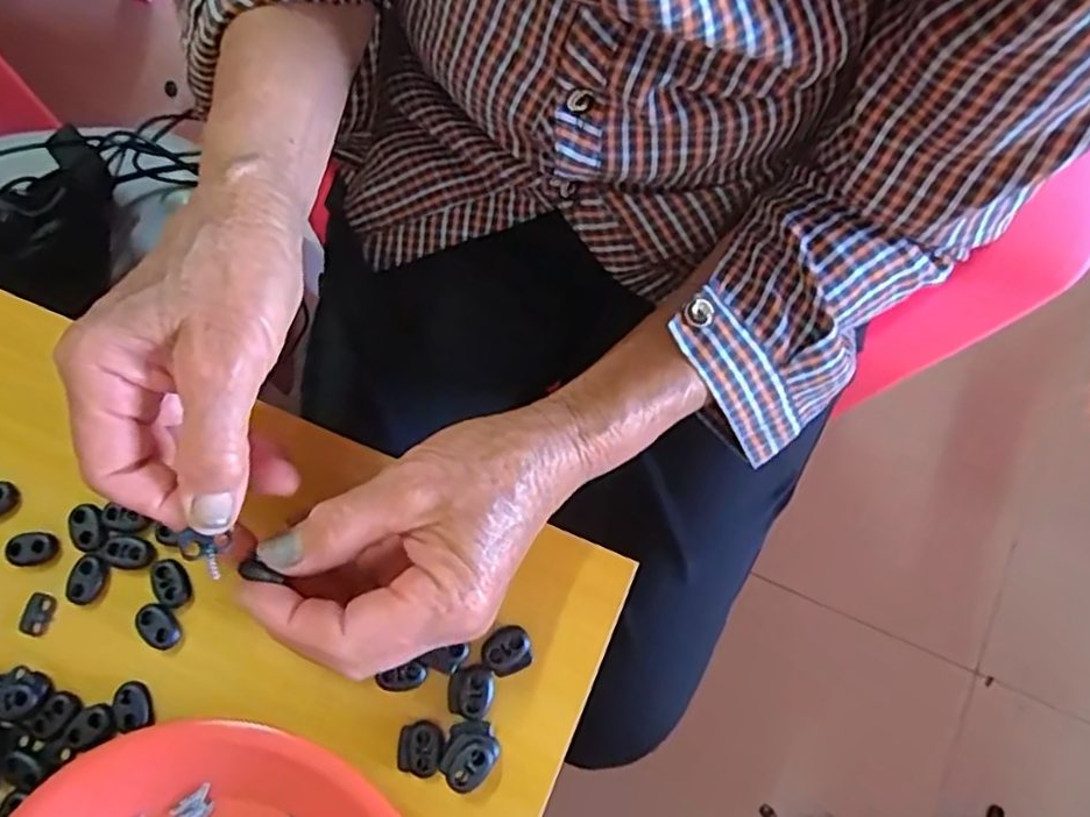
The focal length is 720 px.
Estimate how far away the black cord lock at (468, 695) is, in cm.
31.0
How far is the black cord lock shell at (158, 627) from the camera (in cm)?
32.0
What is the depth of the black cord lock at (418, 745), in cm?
30.5
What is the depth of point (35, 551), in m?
0.325
